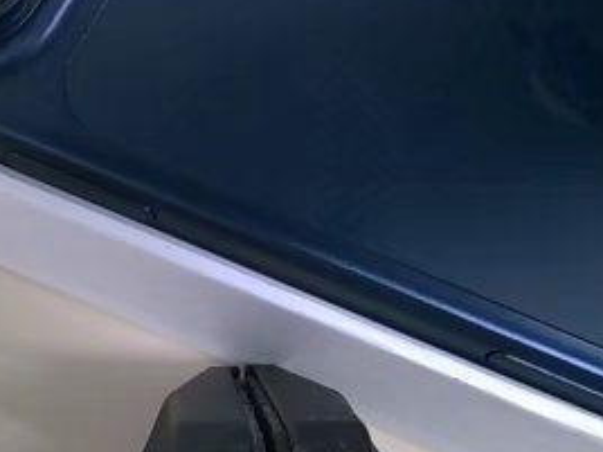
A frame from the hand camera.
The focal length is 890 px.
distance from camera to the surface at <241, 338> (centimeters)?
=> 9.1
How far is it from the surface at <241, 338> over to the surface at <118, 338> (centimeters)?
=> 1.6
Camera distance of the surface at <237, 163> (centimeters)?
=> 9.0
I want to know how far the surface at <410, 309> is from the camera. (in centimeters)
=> 8.6
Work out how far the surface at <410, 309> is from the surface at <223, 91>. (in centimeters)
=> 3.0
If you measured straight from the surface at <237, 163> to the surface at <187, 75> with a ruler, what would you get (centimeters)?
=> 1.2
